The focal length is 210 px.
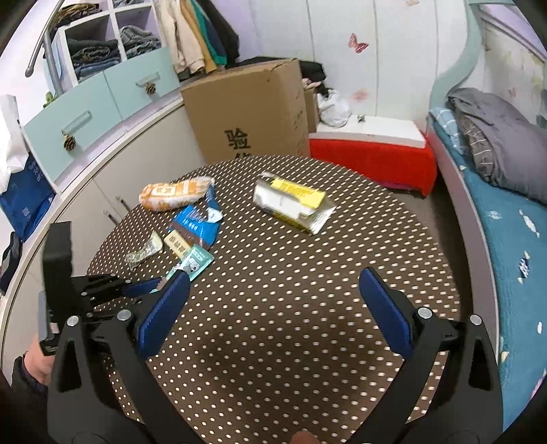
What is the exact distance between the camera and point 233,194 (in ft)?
1.120

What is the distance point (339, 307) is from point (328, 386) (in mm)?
81

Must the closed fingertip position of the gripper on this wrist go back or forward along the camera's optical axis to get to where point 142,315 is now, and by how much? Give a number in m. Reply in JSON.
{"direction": "back", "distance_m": 0.064}

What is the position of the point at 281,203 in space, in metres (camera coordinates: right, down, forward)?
(0.009, -0.009, 0.256)

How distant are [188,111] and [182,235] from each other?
2.423ft

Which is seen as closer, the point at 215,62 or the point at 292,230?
the point at 292,230

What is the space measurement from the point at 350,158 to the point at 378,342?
3.610 ft

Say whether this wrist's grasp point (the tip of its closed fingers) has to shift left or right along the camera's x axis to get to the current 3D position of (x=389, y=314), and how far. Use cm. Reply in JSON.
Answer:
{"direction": "right", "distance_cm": 4.9}

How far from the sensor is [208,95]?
2.324 feet

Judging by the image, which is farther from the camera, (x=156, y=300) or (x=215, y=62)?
(x=215, y=62)

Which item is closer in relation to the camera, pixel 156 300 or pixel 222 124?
pixel 156 300

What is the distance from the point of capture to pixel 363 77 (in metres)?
1.032

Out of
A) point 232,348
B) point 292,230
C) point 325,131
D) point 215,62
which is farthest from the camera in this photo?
point 325,131

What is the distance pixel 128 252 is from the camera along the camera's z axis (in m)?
0.290

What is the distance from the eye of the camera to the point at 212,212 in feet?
1.003

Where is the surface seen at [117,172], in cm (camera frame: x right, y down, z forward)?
(-53.9, -13.0, 56.7)

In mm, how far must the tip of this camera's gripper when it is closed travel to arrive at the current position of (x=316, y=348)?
105

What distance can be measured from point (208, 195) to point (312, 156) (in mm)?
949

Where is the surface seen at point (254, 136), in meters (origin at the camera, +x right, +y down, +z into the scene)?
(-0.081, -0.299, 0.809)

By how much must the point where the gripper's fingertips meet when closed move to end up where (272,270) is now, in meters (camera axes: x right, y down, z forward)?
(-0.003, 0.031, 0.103)

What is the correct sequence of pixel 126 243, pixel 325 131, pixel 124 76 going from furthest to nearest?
1. pixel 325 131
2. pixel 124 76
3. pixel 126 243

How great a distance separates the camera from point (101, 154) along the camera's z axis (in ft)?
1.846

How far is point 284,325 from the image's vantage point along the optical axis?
0.607 feet

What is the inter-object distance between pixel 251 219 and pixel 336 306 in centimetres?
16.4

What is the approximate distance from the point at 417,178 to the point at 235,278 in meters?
1.228

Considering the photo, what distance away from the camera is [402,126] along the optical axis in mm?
1045

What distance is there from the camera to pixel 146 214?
35.2cm
